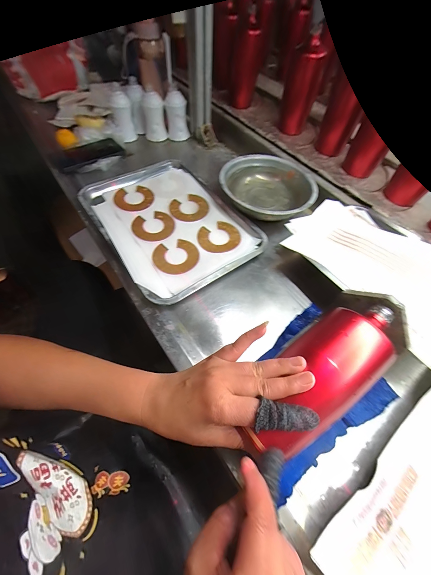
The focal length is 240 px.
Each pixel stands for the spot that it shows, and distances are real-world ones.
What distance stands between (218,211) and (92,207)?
0.862 feet

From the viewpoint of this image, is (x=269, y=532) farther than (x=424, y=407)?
No

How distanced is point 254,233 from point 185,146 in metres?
0.399

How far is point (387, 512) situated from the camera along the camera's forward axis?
25.8 cm

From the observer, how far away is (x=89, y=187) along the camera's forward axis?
1.734 feet

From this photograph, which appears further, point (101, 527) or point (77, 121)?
point (77, 121)

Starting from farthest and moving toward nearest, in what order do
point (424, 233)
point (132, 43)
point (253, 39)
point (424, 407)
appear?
point (253, 39) → point (132, 43) → point (424, 233) → point (424, 407)

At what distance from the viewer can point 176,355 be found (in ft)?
1.142

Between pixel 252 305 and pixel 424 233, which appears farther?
pixel 424 233

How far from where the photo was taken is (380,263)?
42.2cm

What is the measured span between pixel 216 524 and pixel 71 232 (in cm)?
127.2

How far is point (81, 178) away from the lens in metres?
0.625

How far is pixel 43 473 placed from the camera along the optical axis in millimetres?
214

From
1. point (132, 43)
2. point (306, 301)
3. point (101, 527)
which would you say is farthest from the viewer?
point (132, 43)

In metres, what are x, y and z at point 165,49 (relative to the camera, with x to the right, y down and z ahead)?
(-0.126, -0.596, 0.604)

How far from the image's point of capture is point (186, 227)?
489mm

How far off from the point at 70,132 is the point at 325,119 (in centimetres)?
68.2

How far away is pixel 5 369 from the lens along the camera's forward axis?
25.7 cm

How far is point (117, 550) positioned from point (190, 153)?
2.580ft

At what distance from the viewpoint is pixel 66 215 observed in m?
1.093

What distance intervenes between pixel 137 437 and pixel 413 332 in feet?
1.413

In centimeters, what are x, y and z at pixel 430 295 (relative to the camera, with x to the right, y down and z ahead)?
(35.2, 1.2, 39.5)

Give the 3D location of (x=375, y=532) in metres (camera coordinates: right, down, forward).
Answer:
(0.165, 0.252, 0.248)
